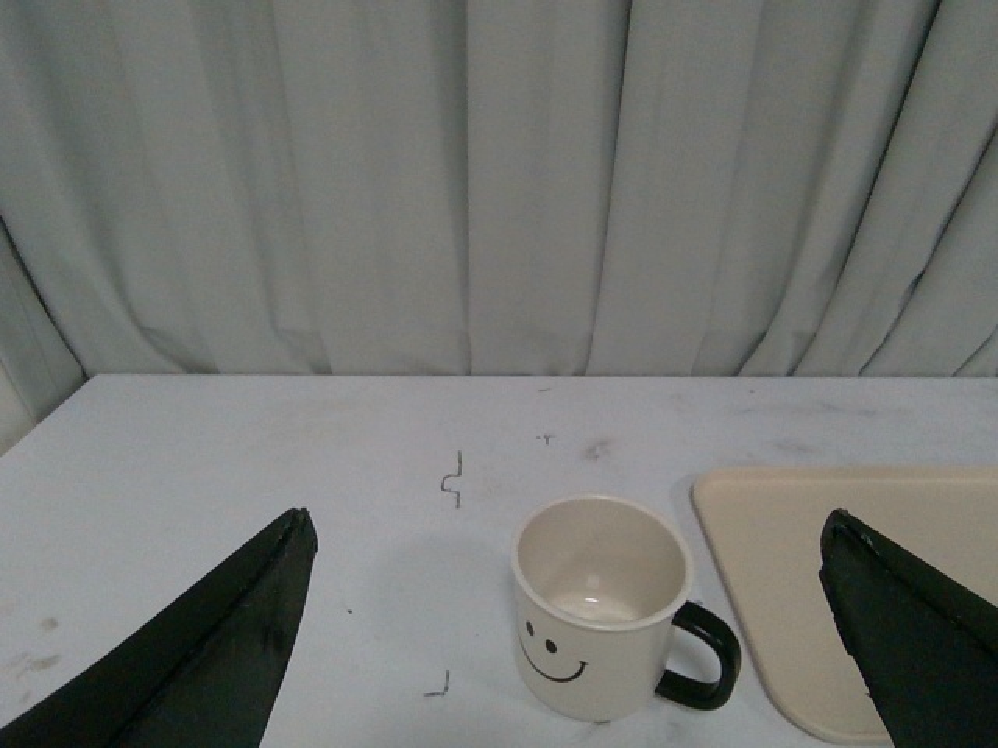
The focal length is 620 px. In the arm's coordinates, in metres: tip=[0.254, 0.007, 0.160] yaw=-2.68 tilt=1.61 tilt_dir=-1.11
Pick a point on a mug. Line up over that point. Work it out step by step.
Mug: at (599, 633)
Going straight down, the gripper lands: below the picture
Error right in the picture ≈ 0.042 m
Error up in the picture ≈ 0.121 m
Picture right, in the arm's axes = (cos(yaw), sin(yaw)) = (cos(-2.68), sin(-2.68)) = (-0.895, -0.445)
Picture up, in the arm's axes = (-sin(yaw), cos(yaw)) = (0.445, -0.895)
Move = error right × picture right + error up × picture up = 0.042 × (-0.895, -0.445) + 0.121 × (0.445, -0.895) = (0.016, -0.127) m
Target = tip + move = (0.254, 0.007) + (0.016, -0.127) = (0.270, -0.120) m
Distance to move = √(0.016² + (-0.127)²) = 0.128 m
Already lined up (within 0.02 m)? 0.128 ≥ 0.02, so no
